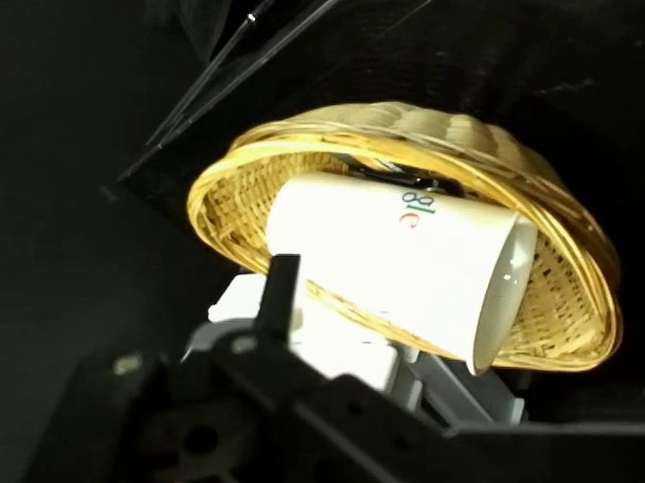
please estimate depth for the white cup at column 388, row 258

32.2cm.

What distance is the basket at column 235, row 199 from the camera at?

37.5cm.

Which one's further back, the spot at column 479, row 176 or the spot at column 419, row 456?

The spot at column 479, row 176.

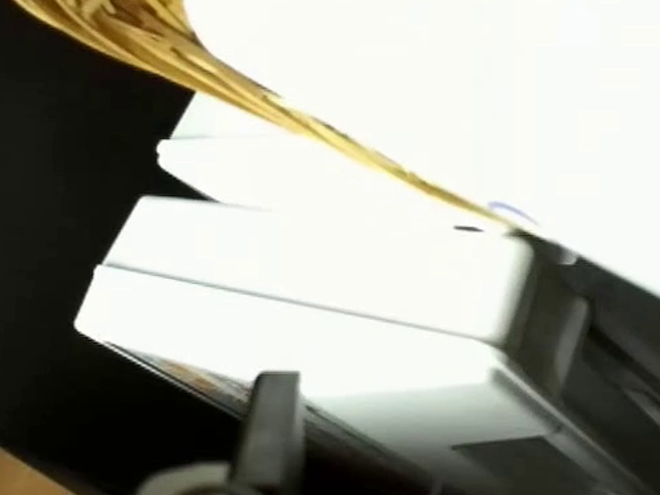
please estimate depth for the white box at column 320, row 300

30.6cm.

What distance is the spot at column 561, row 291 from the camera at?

29.0cm.

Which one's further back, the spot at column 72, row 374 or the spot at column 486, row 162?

The spot at column 72, row 374.

